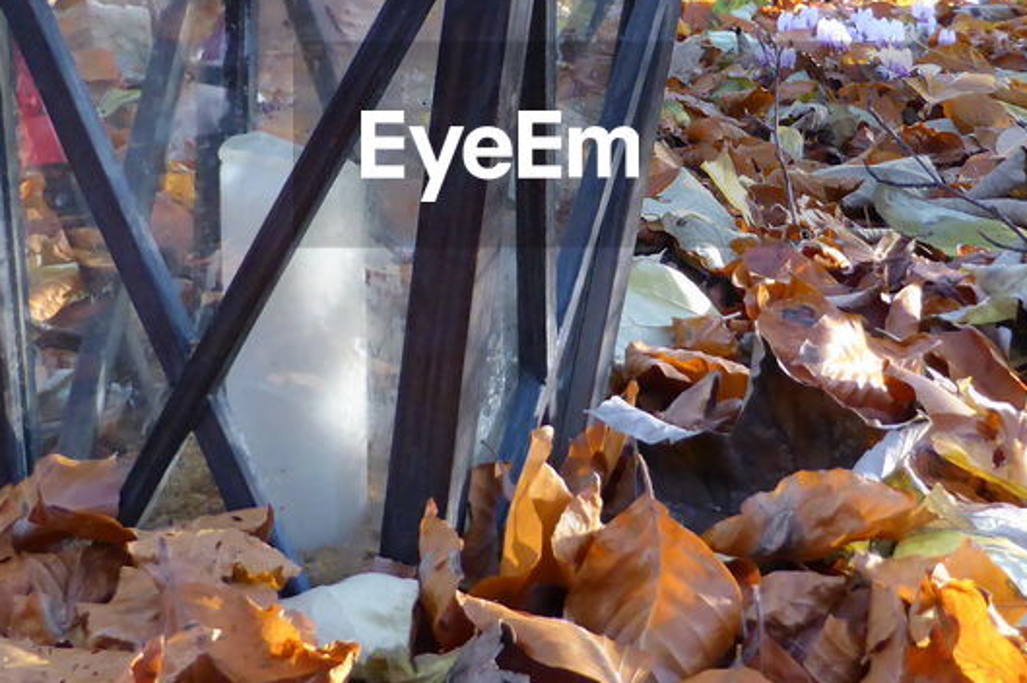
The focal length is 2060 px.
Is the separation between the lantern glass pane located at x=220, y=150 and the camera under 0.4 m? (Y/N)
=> N
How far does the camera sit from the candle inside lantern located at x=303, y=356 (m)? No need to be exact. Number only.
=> 0.71
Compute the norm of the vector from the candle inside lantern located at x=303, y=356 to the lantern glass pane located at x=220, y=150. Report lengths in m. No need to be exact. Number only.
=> 0.08
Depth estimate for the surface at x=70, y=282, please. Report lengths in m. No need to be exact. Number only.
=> 0.72
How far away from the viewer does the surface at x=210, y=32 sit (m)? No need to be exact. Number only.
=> 0.70
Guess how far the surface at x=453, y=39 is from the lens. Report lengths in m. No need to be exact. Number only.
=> 0.63
